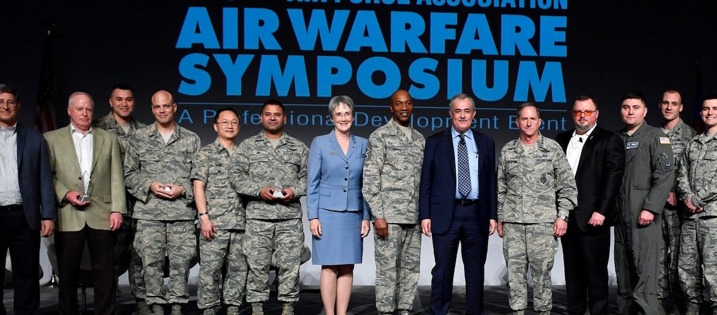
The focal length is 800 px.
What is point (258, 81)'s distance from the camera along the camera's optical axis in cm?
706

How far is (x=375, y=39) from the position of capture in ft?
23.5

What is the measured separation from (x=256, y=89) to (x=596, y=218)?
3.43 meters

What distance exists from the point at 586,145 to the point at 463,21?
2.76 metres

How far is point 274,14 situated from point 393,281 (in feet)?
10.5

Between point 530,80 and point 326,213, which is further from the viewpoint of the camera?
point 530,80

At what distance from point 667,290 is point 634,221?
0.62 m

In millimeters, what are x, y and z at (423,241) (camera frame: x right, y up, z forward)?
(587, -750, 7231)

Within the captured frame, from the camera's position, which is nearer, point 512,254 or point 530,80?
point 512,254

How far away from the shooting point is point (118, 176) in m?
4.81

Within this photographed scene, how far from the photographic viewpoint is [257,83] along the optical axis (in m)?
7.06

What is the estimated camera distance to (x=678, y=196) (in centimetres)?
497

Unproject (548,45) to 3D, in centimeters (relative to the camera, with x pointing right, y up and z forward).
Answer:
(175, 103, 737)

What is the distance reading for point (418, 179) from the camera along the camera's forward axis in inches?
189

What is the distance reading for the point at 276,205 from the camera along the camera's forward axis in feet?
15.9

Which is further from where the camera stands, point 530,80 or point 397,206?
point 530,80

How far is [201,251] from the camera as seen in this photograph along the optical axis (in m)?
4.98

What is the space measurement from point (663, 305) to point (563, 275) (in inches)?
70.9

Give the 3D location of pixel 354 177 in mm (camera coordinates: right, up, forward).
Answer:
(-25, -120, 4795)

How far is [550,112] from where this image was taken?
7321 mm

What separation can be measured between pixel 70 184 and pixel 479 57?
3960 mm
